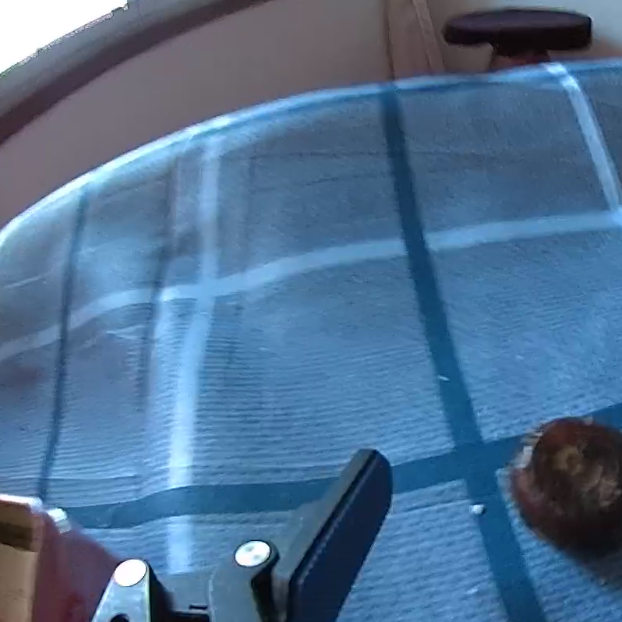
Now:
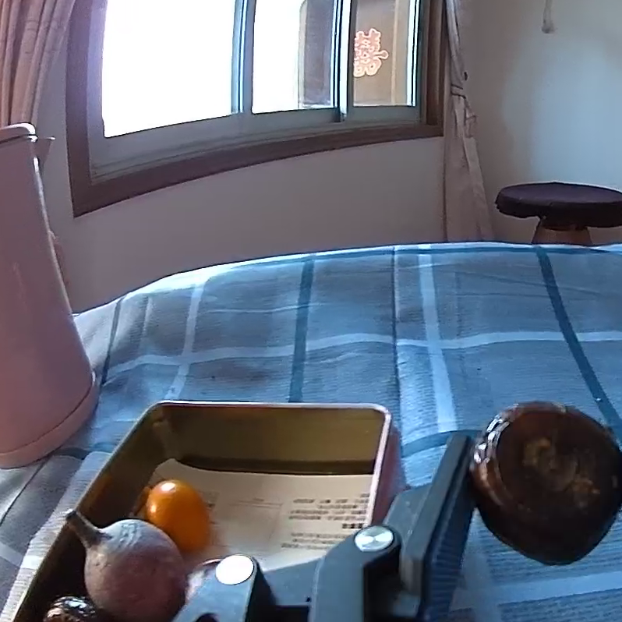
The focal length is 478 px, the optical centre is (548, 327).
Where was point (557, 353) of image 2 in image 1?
[390, 283]
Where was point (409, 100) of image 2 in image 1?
out of view
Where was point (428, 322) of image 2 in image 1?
[205, 250]
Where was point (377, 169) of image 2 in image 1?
[304, 17]
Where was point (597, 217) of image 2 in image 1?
[557, 41]
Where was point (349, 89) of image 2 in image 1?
out of view
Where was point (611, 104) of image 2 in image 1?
out of view
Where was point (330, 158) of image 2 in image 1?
[245, 17]
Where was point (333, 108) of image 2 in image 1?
out of view
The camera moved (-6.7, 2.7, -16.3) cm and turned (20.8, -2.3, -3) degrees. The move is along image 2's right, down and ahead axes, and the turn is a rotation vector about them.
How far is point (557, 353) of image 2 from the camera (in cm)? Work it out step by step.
Match in image 1: (390, 283)
Lens distortion: too large to triangulate
Estimated depth ≈ 35.2 cm
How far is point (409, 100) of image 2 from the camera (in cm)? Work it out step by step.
Match in image 1: out of view, so can't triangulate
Estimated depth ≈ 203.5 cm
